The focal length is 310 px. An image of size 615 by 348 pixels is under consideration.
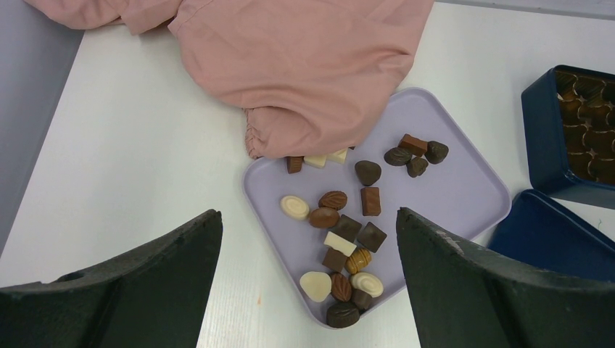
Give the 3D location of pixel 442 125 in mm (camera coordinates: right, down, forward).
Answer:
(187, -72, 452)

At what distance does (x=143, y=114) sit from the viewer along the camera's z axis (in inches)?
16.30

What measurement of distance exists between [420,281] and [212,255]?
0.084 meters

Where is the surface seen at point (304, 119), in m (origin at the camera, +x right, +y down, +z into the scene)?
(-0.010, -0.064, 0.366)

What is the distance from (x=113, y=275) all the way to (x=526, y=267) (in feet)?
0.341

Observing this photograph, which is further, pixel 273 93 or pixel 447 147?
pixel 447 147

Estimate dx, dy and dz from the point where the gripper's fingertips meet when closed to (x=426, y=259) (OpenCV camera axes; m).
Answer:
(0.041, 0.011, -0.041)

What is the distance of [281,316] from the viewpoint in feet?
1.123

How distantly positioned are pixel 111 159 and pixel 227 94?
0.547ft

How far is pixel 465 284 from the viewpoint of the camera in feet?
0.269

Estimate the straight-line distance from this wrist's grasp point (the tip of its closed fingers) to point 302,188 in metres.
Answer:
0.246

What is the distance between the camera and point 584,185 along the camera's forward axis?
0.384m

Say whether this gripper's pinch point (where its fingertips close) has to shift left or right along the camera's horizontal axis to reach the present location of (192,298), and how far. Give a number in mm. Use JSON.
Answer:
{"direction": "left", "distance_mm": 41}

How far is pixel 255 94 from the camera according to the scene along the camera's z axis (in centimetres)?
37.9

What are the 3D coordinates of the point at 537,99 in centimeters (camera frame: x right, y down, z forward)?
(32.8, -11.1, 45.4)

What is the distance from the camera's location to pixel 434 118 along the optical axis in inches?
17.91

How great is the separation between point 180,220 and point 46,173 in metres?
0.175

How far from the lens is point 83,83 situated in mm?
423

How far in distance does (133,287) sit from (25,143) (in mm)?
465

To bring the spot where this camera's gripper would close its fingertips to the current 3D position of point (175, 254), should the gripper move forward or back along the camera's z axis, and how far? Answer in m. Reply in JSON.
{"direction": "back", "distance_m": 0.053}

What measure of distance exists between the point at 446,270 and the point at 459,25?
1.860 feet

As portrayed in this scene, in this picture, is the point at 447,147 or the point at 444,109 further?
the point at 444,109

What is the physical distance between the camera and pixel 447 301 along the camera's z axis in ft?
0.304

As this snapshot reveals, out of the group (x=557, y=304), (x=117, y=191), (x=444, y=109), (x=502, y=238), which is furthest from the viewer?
(x=444, y=109)

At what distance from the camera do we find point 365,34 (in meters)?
0.441

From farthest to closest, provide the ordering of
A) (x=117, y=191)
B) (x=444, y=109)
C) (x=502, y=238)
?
(x=444, y=109), (x=502, y=238), (x=117, y=191)

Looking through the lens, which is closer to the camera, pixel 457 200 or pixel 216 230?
pixel 216 230
